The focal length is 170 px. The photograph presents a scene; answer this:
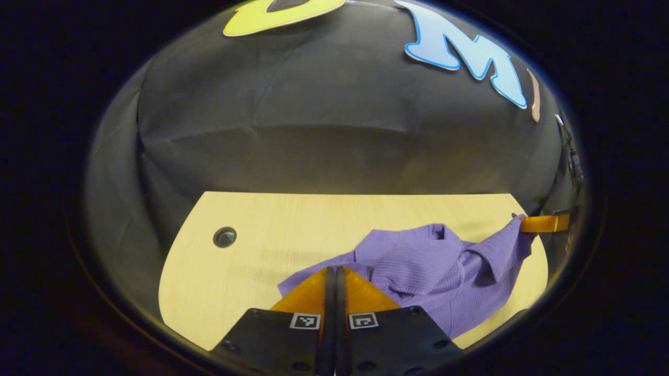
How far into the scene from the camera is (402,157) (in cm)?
34.4

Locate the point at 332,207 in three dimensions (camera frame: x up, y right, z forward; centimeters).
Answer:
(-3.9, -0.3, 38.0)

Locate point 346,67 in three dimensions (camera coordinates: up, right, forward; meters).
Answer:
(0.256, 0.023, 0.221)

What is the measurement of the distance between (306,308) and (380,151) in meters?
0.334

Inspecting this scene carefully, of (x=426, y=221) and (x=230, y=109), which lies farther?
(x=426, y=221)

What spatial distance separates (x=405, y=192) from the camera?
41.9 centimetres

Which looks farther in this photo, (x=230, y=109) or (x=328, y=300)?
(x=230, y=109)

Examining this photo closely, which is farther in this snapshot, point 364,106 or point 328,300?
point 364,106

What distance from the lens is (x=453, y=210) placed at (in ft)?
1.238

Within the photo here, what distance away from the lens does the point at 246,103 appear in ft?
0.891

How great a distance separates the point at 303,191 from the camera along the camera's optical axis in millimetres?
419

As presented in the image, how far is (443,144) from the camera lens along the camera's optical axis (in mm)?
310

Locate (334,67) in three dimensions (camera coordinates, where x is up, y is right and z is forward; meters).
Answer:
(0.256, 0.000, 0.223)

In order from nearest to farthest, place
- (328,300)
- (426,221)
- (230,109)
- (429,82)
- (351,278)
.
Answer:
1. (328,300)
2. (351,278)
3. (429,82)
4. (230,109)
5. (426,221)

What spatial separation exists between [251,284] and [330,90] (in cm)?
41.3

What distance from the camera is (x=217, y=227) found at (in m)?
0.305

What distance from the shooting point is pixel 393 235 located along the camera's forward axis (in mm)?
300

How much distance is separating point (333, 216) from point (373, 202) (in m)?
0.111

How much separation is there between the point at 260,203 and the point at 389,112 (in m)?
0.367

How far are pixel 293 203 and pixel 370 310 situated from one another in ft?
1.113

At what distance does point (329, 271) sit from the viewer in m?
0.125

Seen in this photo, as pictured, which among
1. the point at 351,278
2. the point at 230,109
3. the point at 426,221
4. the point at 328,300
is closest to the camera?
the point at 328,300

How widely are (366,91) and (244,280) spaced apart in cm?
43.9
